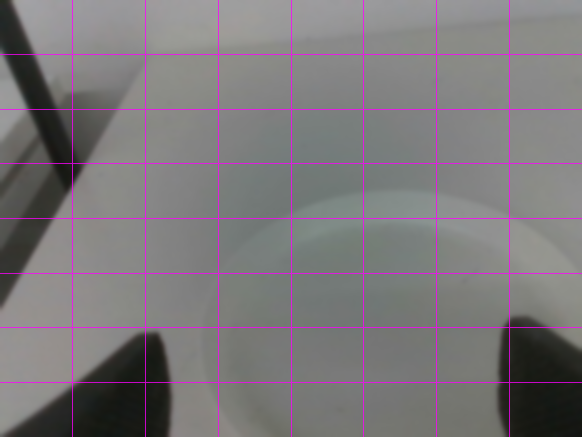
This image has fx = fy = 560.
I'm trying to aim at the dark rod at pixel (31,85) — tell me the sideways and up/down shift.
left: 20.2 centimetres; up: 2.2 centimetres
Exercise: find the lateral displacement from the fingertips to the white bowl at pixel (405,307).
right: 4.0 centimetres
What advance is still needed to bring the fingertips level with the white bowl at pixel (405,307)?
15.2 centimetres
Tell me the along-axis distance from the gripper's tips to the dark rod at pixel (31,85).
29.5 centimetres
